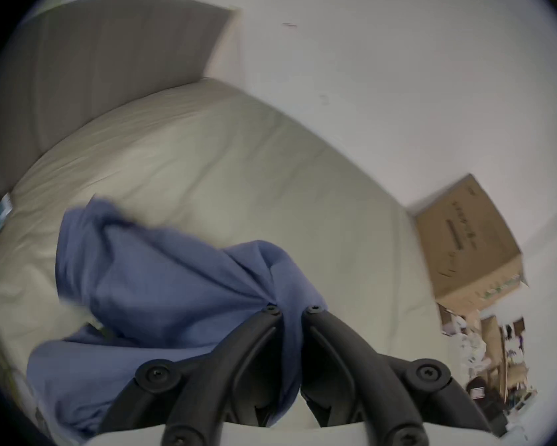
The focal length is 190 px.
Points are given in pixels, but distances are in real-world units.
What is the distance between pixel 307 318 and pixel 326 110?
0.918m

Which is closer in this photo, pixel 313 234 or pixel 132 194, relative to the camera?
pixel 132 194

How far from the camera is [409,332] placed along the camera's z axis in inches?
17.59

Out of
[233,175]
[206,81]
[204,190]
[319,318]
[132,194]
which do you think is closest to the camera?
[319,318]

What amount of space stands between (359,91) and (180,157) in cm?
77.9

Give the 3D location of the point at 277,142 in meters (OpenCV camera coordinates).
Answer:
(-0.006, -0.282, 0.628)

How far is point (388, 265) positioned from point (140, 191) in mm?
731

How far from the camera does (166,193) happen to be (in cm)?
33.0

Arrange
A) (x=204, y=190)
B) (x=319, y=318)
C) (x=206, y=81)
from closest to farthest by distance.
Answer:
(x=319, y=318), (x=204, y=190), (x=206, y=81)

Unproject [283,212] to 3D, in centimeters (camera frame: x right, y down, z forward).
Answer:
(1.3, -2.6, 45.9)

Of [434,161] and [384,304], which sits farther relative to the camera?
[434,161]

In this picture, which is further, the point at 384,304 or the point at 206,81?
the point at 206,81

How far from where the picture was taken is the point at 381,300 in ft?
1.513

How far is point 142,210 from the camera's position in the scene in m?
0.288

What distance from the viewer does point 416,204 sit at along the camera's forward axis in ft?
3.203

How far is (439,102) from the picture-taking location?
540 millimetres

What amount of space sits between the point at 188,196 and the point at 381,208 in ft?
2.597

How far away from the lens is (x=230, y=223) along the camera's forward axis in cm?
36.9

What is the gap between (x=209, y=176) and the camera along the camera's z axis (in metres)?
0.404

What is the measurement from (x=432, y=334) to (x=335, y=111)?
3.545ft

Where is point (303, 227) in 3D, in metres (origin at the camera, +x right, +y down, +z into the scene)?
(0.061, 0.011, 0.463)

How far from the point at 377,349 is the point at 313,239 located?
336 millimetres

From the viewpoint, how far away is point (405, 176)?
2.877 ft
